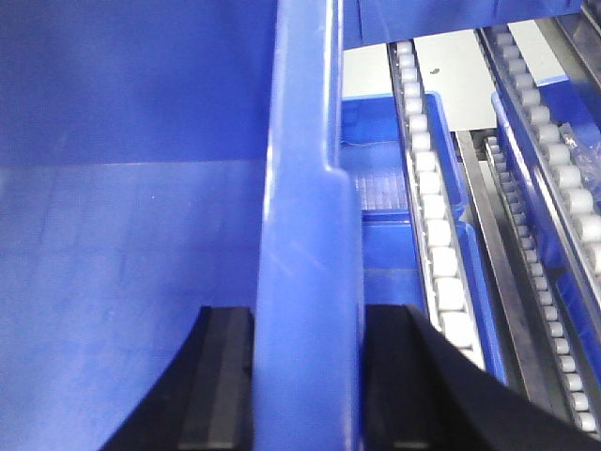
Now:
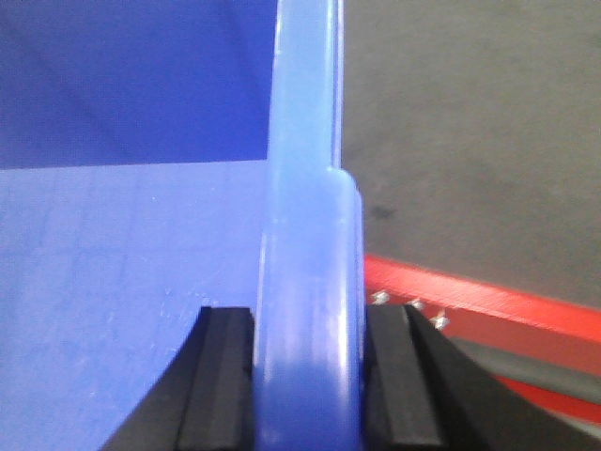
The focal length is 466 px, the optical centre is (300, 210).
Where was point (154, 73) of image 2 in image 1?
[155, 66]
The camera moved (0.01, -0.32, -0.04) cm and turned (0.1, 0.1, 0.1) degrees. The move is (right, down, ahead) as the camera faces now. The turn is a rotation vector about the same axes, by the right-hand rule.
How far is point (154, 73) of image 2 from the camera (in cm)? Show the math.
Match in image 1: (155, 66)
Lens distortion: small
Corrected for the turn = (155, 66) rotated by (-0.1, -0.1, -0.1) degrees = (154, 67)
Shift in y = 67 - 73 = -6 px, too small to triangulate
Depth ≈ 24.8 cm
